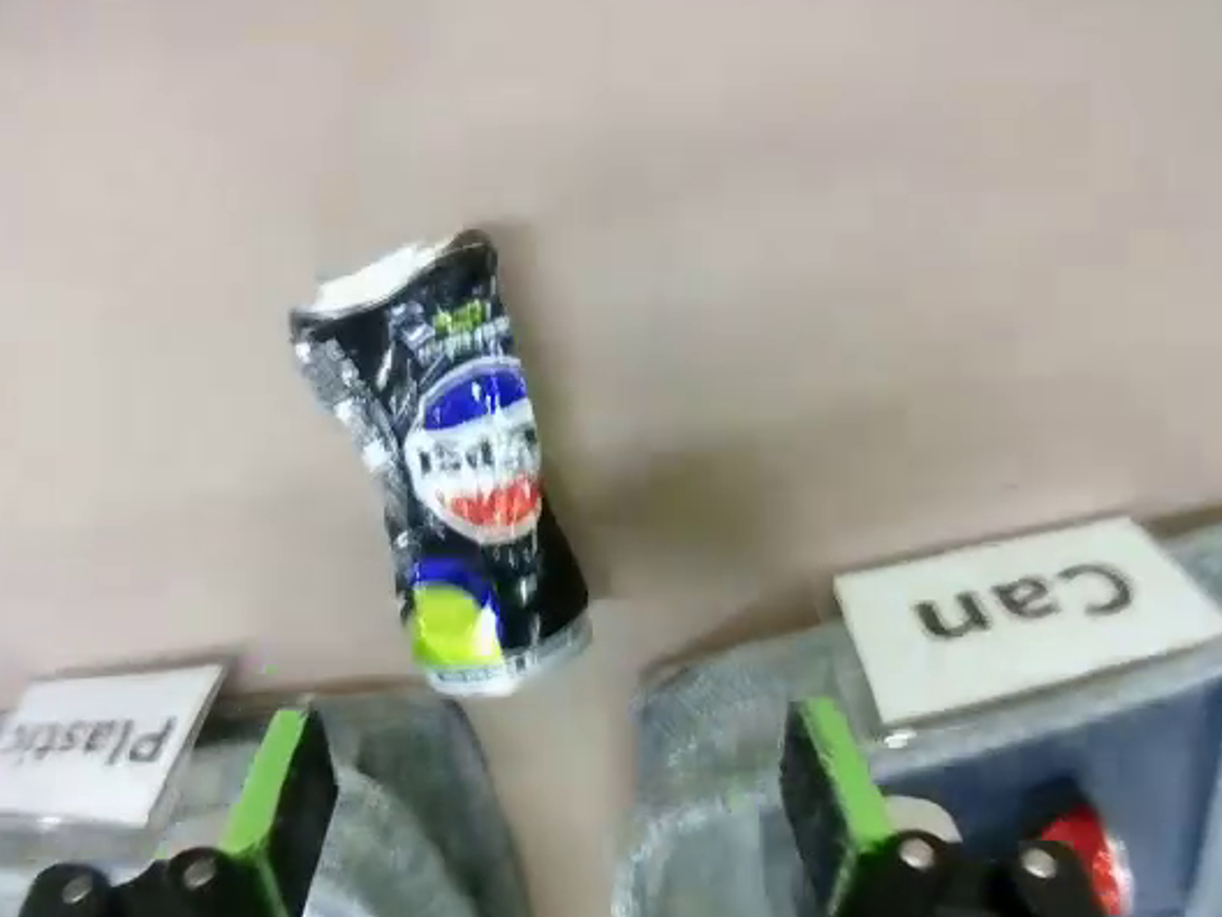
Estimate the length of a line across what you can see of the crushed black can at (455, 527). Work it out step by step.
Real size ≈ 12.6 cm
Edge pixels: (383, 257), (500, 693)
Apparent size = sqrt((500 - 383)^2 + (693 - 257)^2) = 451 px
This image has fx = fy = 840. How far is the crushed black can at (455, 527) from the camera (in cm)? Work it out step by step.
Depth = focal length * real size / apparent size = 840 * 12.6 / 451 = 23.5 cm
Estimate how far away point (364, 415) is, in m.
0.236
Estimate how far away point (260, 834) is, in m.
0.111
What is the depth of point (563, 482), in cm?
27.0
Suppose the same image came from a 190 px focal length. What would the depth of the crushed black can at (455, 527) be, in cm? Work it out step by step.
Depth = focal length * real size / apparent size = 190 * 12.6 / 451 = 5.3 cm
